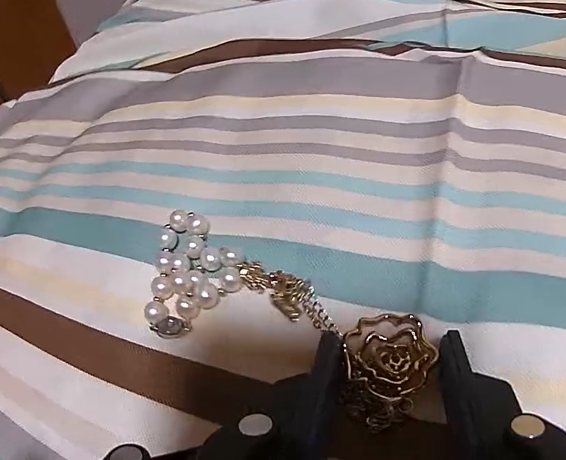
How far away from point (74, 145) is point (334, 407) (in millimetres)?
241

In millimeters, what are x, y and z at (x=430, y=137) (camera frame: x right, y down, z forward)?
(59, -39, 166)

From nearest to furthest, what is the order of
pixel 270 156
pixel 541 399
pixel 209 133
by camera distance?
pixel 541 399 < pixel 270 156 < pixel 209 133

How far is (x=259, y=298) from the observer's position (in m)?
0.146

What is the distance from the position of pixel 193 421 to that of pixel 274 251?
6.5 centimetres

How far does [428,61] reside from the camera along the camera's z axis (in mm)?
209

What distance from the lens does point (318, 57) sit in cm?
24.4

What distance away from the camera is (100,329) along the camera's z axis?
15.6 cm

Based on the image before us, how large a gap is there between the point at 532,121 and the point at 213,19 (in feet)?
1.036

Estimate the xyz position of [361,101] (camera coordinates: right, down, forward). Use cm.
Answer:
(3.6, -6.1, 19.7)

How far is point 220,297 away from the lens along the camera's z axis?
0.151 m

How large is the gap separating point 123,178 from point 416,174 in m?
0.143

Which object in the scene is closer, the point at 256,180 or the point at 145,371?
the point at 145,371

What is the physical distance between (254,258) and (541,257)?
9.9 cm

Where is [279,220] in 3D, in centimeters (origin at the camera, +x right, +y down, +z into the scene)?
(-0.2, -0.3, 16.3)

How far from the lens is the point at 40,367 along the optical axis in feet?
0.498

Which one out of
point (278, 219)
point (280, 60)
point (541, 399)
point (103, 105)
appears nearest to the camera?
point (541, 399)

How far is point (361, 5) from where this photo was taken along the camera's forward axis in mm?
333

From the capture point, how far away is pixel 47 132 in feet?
0.958

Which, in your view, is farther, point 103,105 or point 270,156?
point 103,105

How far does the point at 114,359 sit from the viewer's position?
14.6 cm

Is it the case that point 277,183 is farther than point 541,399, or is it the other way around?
point 277,183

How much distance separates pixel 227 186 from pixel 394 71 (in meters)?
0.105
